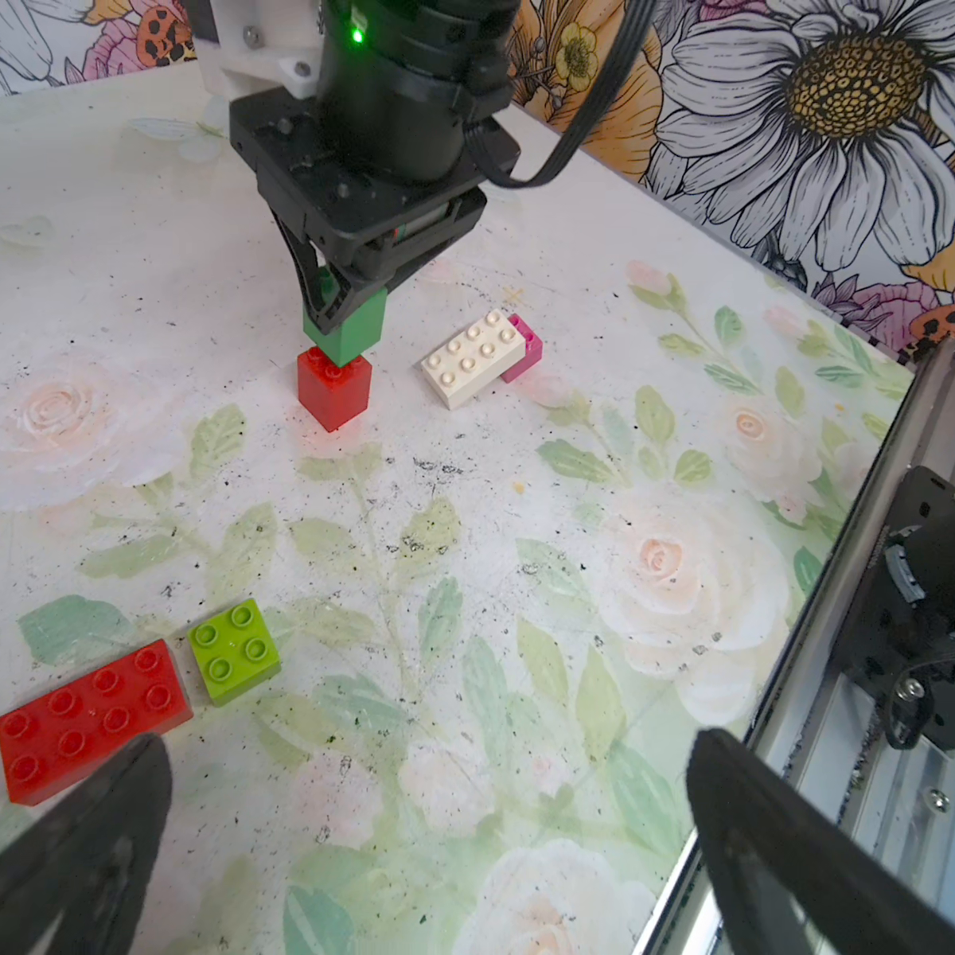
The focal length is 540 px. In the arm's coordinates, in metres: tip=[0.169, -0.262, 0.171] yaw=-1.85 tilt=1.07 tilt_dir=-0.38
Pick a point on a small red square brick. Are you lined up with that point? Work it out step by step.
Small red square brick: pixel (334, 388)
Where the gripper would land, going straight down: (371, 815)
Error right in the picture ≈ -0.035 m
Error up in the picture ≈ 0.190 m
Picture right, in the arm's axes = (cos(yaw), sin(yaw)) = (cos(-1.85), sin(-1.85)) = (-0.276, -0.961)
Picture up, in the arm's axes = (-sin(yaw), cos(yaw)) = (0.961, -0.276)
Move = error right × picture right + error up × picture up = -0.035 × (-0.276, -0.961) + 0.190 × (0.961, -0.276) = (0.192, -0.019) m
New position = tip + move = (0.169, -0.262) + (0.192, -0.019) = (0.361, -0.281) m
Distance to move = √(0.192² + (-0.019)²) = 0.193 m
Lined up (within 0.02 m)? 0.193 ≥ 0.02, so no
